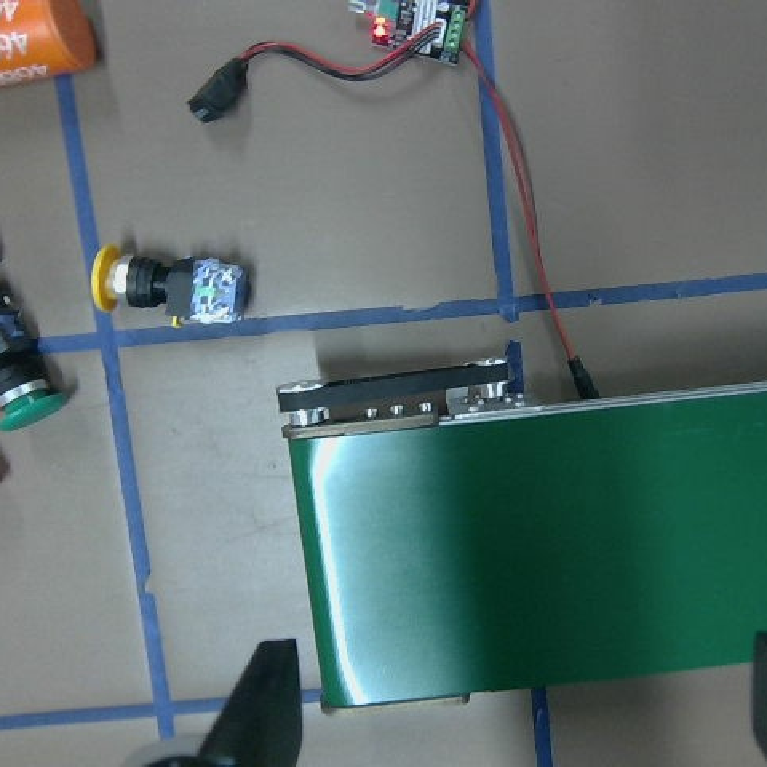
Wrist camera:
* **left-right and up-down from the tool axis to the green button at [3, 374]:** 29.0cm left, then 3.4cm up
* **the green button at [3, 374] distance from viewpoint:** 44.5cm
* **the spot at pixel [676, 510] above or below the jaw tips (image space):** above
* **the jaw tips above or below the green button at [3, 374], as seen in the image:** below
